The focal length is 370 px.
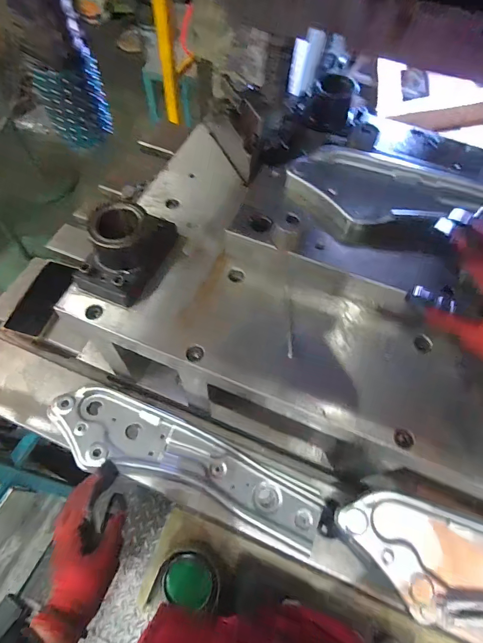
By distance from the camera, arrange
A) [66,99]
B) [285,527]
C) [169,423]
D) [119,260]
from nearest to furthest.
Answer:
1. [66,99]
2. [119,260]
3. [285,527]
4. [169,423]

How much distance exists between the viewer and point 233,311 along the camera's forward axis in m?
0.464

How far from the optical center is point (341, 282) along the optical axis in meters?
0.458

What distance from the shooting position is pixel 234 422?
1.886 feet

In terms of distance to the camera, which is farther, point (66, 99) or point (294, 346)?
point (294, 346)

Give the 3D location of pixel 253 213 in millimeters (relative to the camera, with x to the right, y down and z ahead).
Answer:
(15, -136, 464)

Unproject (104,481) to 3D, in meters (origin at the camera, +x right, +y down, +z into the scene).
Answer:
(-0.166, 0.193, 0.445)

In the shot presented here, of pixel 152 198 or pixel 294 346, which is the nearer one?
pixel 294 346

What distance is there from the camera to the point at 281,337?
0.455m

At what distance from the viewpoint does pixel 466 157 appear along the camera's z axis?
60.1 centimetres

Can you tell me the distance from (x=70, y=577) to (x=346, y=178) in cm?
56.7

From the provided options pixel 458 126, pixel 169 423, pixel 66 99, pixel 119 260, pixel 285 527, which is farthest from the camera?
pixel 458 126

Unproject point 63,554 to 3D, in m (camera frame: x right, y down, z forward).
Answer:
(-0.191, 0.250, 0.396)

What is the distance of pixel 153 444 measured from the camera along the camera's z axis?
56.1 cm

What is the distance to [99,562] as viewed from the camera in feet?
1.315

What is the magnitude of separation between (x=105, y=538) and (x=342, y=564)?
12.91 inches

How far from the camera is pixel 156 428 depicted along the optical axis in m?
0.576

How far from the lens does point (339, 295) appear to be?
45.6cm

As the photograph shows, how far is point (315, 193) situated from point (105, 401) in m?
0.448

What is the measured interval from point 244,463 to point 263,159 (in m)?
0.445

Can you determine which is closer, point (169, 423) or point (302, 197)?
point (302, 197)

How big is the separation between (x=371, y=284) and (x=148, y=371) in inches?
14.28

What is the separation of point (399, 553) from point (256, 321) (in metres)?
0.331
